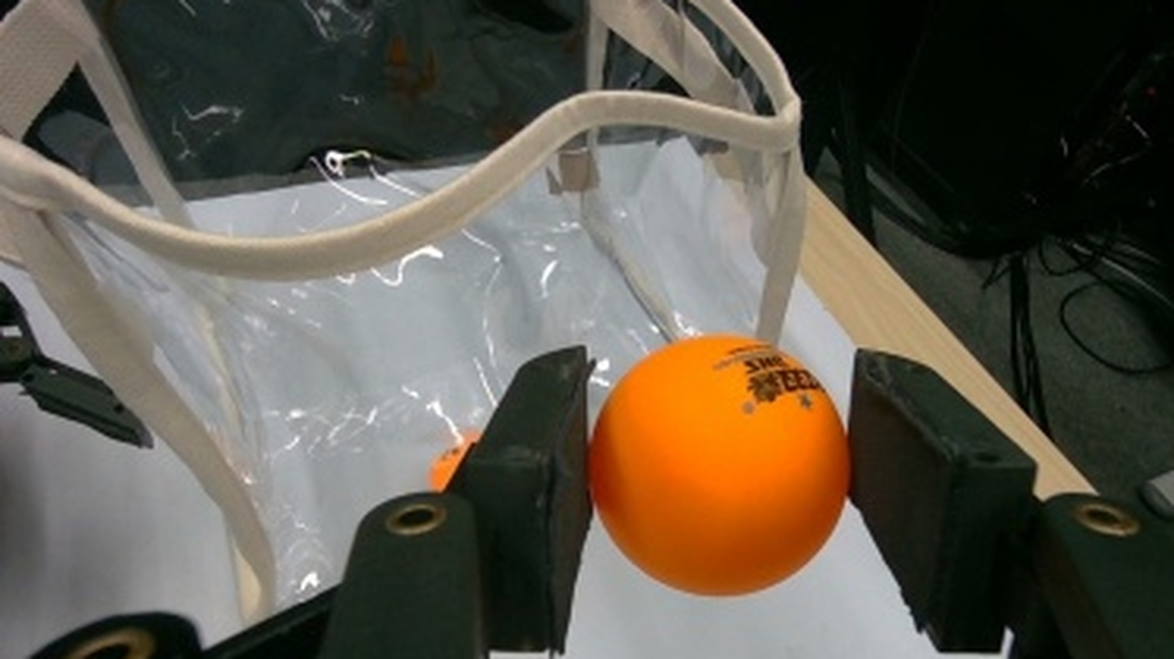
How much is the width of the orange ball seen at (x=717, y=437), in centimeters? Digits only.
3.3
